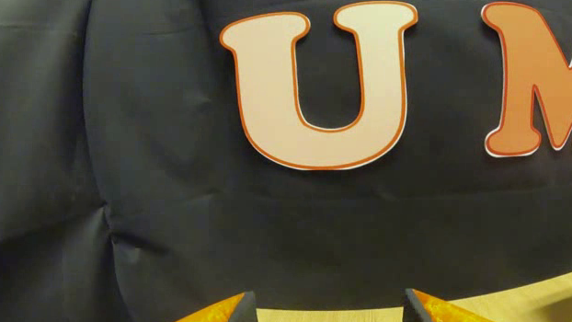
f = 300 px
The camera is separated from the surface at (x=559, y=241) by 40 centimeters.
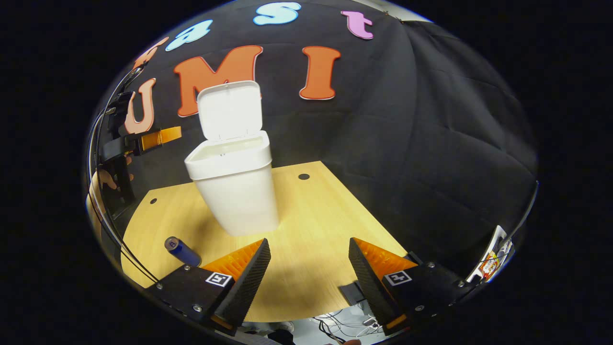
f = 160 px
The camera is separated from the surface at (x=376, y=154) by 73 centimeters.
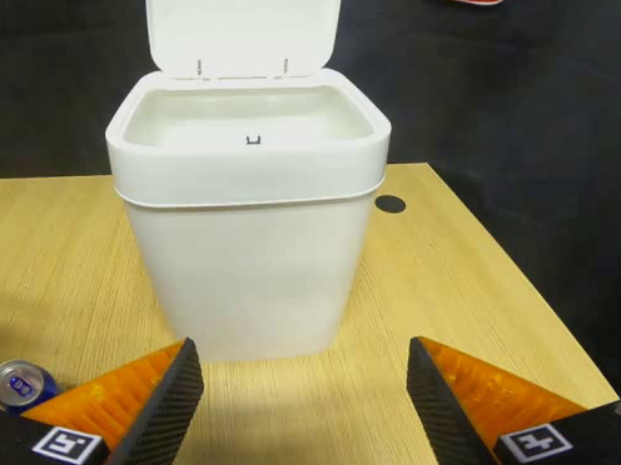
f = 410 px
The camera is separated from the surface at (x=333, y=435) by 34 centimeters.
